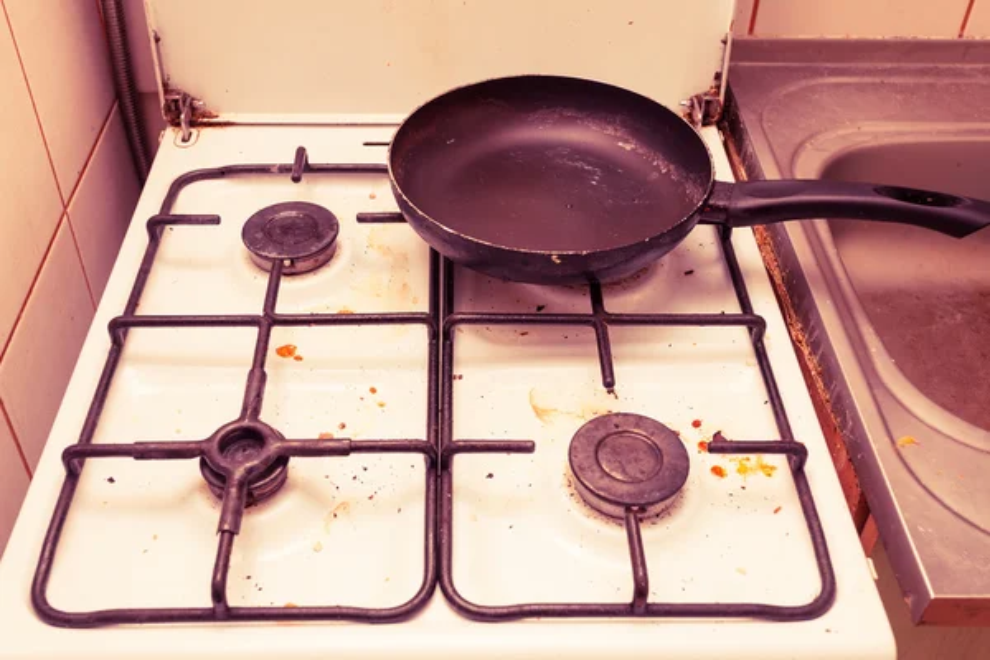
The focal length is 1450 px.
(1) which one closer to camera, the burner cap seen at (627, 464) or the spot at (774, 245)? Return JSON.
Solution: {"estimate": "burner cap seen at (627, 464)"}
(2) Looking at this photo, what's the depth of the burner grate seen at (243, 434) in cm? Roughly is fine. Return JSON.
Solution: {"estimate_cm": 99}
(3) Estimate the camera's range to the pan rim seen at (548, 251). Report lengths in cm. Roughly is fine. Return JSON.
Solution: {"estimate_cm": 106}
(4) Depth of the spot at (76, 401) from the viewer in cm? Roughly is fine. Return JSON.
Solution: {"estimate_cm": 103}
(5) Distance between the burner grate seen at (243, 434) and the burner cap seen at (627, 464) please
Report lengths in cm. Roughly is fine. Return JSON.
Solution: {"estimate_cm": 26}
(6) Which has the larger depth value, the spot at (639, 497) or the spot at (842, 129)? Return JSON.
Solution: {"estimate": "spot at (842, 129)"}
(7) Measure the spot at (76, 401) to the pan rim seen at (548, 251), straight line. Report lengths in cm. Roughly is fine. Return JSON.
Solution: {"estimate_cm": 35}
